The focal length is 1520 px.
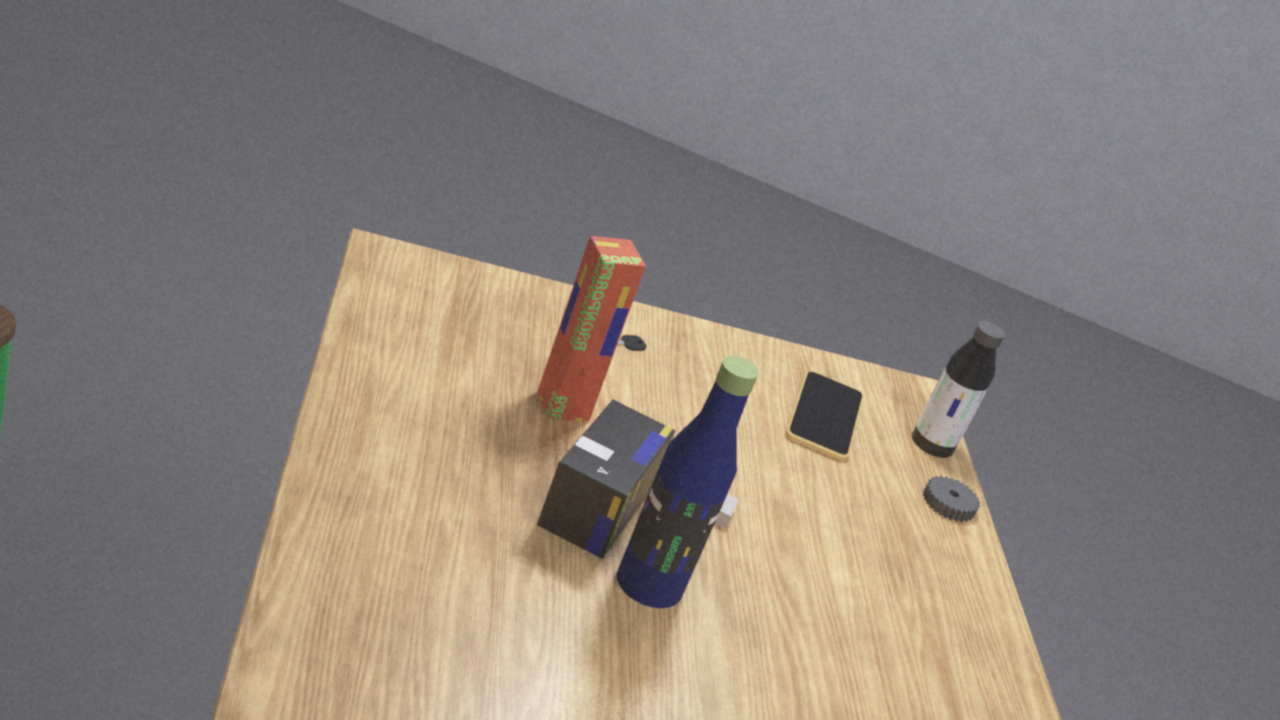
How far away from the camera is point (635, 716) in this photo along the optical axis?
3.802 ft

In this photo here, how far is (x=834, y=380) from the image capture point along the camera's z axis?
65.39 inches

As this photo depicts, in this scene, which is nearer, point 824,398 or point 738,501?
point 738,501

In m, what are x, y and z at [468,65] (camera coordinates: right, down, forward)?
(-0.483, -0.829, 4.263)

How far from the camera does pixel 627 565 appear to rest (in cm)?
126.7

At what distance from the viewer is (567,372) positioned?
141.7cm

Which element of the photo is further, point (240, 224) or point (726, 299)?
point (726, 299)

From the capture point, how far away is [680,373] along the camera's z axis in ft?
5.21

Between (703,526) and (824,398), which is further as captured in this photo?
(824,398)

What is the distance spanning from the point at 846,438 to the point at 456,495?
1.494 feet

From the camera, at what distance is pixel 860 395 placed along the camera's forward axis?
1.65 meters

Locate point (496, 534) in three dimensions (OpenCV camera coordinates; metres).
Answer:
(-0.122, 0.148, 1.284)

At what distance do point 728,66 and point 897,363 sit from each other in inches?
40.32

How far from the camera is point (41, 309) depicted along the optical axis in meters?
2.76

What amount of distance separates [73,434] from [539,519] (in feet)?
4.84

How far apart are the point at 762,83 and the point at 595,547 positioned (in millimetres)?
2977

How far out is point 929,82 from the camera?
3.98m
